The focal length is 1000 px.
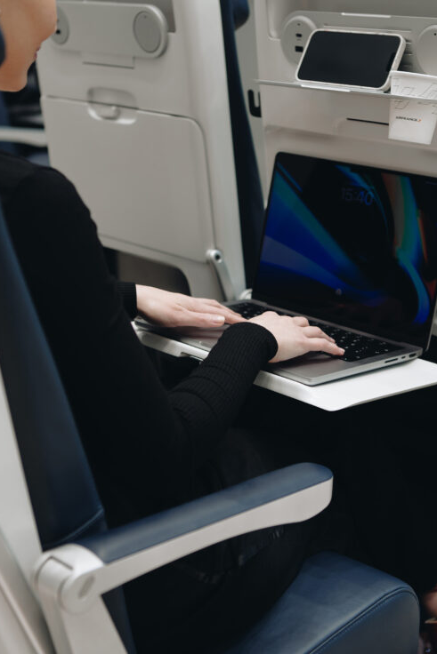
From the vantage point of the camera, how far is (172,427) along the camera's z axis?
107 cm

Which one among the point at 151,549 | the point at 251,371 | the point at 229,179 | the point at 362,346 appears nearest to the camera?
the point at 151,549

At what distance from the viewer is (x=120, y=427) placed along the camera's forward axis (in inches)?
40.6

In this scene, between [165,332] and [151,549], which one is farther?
[165,332]

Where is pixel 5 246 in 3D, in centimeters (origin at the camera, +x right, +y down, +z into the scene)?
(-18, -7, 84)

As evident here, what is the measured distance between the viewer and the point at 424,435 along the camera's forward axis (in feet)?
5.53

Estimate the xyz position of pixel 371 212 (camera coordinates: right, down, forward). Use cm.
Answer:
(24, -18, 157)

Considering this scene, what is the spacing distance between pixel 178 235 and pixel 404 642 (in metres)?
1.02

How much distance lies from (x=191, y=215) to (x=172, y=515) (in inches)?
41.8

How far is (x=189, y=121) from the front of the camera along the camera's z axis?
1841 mm

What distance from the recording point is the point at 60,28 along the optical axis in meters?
2.03

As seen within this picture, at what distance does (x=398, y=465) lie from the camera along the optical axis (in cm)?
155

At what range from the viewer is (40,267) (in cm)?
97

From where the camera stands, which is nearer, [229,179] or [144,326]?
[144,326]

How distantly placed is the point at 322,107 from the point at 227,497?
83 cm

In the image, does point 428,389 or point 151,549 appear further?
point 428,389

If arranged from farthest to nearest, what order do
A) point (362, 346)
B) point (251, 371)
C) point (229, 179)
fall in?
point (229, 179), point (362, 346), point (251, 371)

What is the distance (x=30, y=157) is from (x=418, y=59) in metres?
1.81

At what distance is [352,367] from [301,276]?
0.35 meters

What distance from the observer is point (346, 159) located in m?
1.61

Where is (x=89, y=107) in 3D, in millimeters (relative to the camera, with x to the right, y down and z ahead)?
(-265, -452, 2059)

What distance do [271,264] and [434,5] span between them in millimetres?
522

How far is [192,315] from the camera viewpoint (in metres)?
1.52
